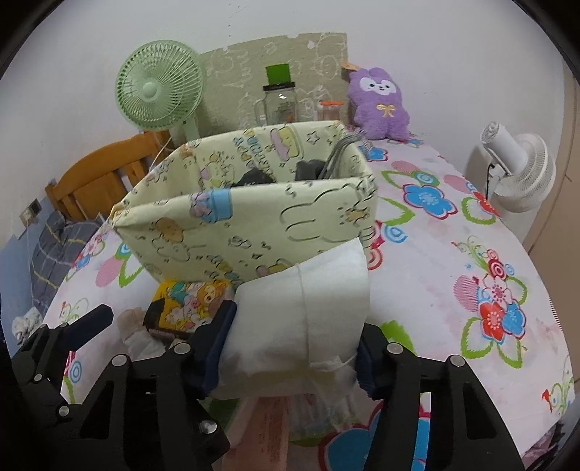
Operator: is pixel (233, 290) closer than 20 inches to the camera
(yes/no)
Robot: yes
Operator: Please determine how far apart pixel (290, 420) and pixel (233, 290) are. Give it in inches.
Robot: 4.3 inches
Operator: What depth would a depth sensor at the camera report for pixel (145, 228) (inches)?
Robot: 5.4 inches
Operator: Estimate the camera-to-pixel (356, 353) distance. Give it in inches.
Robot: 3.3 inches
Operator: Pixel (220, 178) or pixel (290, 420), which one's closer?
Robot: pixel (290, 420)
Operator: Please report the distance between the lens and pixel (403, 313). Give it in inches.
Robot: 6.1 inches
